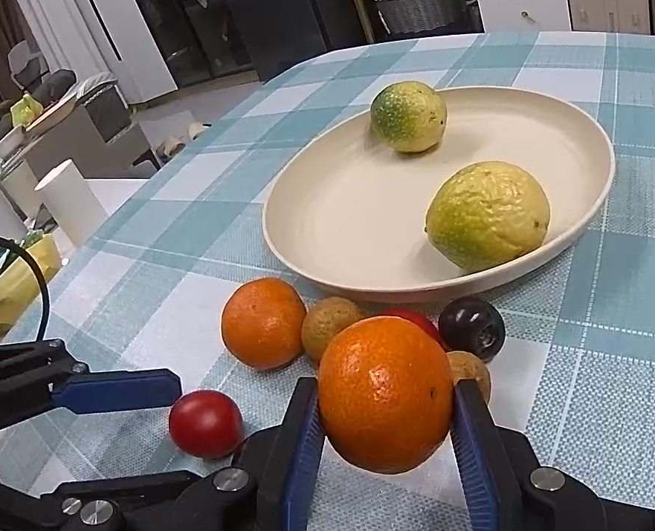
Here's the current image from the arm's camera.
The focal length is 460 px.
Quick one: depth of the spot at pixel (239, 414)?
19.3 cm.
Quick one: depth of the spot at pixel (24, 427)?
27.2 cm.
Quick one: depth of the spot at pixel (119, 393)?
18.5 cm.
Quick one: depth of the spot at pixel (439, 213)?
19.8 cm.
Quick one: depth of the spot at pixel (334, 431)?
10.2 cm.
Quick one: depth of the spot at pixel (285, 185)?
30.7 cm.
